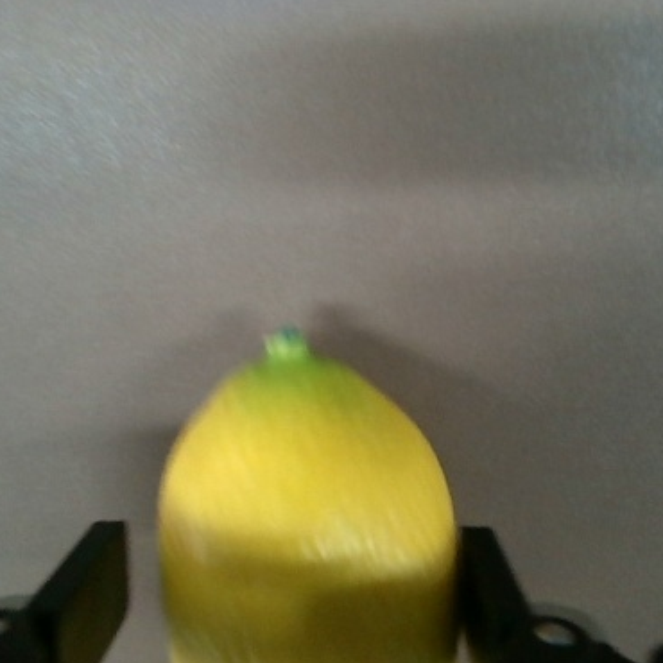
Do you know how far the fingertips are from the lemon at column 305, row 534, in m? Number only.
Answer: 0.045
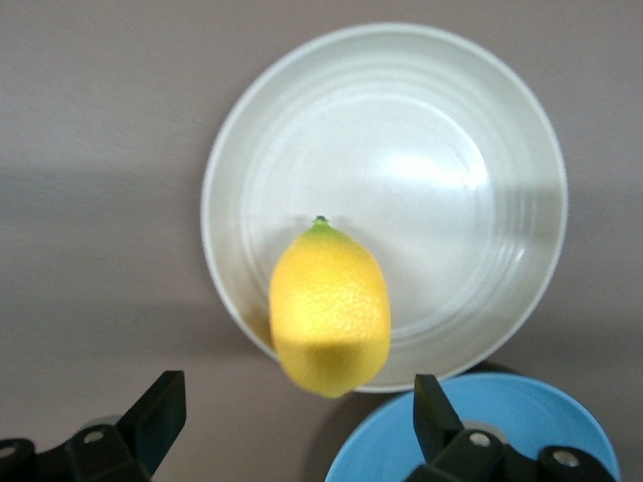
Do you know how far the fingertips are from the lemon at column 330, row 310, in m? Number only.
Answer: 0.037
